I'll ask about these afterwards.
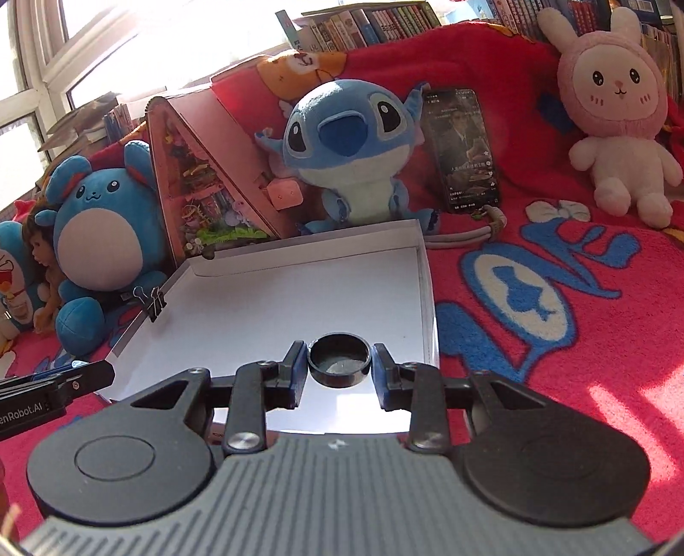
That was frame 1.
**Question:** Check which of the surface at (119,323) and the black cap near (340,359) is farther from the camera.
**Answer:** the surface at (119,323)

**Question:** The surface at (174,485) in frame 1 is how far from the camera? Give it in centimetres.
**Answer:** 4.0 centimeters

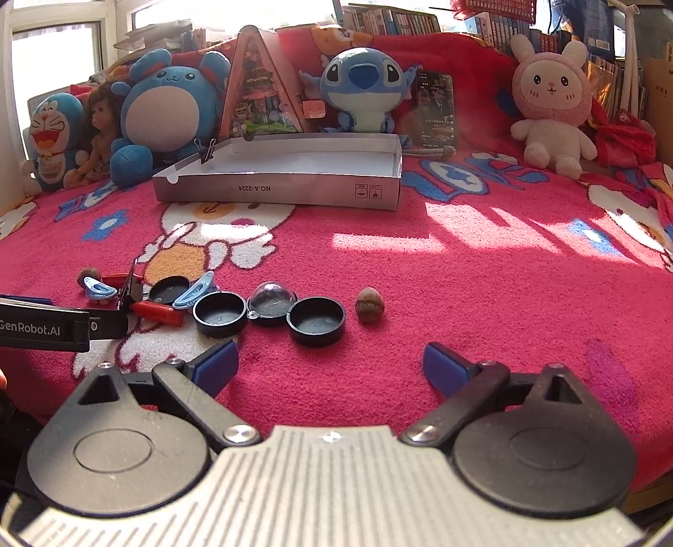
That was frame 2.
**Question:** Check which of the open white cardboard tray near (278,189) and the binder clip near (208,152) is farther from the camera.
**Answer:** the binder clip

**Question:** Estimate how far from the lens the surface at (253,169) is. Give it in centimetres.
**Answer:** 43.3 centimeters

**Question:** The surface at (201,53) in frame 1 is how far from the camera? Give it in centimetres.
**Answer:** 52.3 centimeters

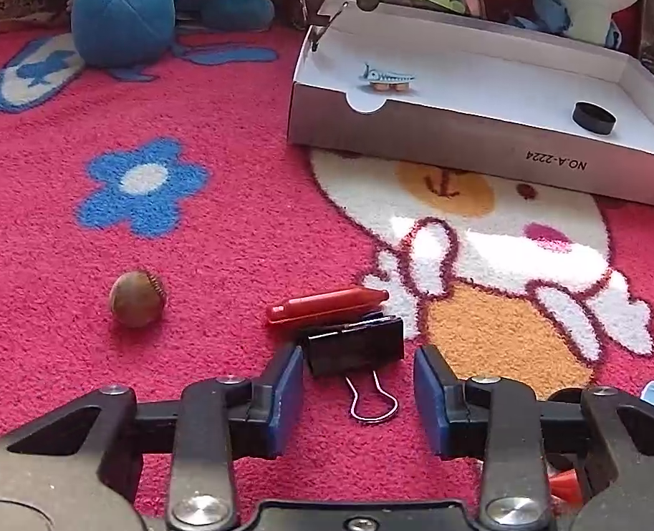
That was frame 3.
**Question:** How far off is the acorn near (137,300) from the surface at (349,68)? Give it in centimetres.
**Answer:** 26.2 centimeters

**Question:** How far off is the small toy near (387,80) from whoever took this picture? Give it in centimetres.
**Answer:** 34.1 centimeters

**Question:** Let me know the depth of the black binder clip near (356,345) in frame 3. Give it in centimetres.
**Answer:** 17.5 centimeters

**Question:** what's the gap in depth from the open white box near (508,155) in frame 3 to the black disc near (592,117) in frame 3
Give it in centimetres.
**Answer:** 7.6 centimeters

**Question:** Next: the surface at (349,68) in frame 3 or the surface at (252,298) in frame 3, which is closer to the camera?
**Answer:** the surface at (252,298) in frame 3

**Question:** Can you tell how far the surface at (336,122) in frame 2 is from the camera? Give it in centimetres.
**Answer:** 51.5 centimeters

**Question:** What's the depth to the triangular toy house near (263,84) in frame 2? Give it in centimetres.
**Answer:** 47.6 centimeters

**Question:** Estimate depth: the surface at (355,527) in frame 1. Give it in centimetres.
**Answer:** 3.6 centimeters

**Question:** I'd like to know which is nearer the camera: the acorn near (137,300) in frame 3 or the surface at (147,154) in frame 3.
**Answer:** the acorn near (137,300) in frame 3

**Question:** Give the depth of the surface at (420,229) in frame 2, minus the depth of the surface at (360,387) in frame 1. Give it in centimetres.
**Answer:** 6.7 centimeters

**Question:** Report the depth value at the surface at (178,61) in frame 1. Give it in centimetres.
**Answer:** 53.3 centimeters

